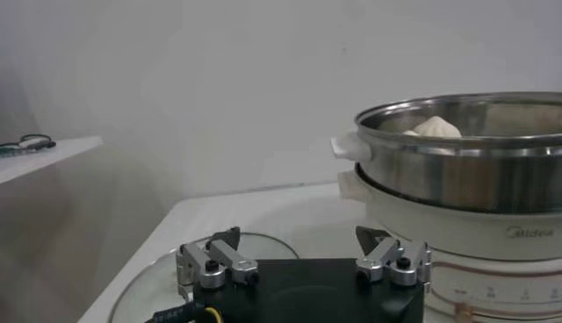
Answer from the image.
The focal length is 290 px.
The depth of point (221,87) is 69.0 cm.
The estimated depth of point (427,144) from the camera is 27.6 cm.
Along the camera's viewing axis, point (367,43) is 65.2 cm out.
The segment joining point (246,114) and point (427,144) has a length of 50.2 cm.
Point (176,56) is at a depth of 66.9 cm.
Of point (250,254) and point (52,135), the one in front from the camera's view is point (250,254).
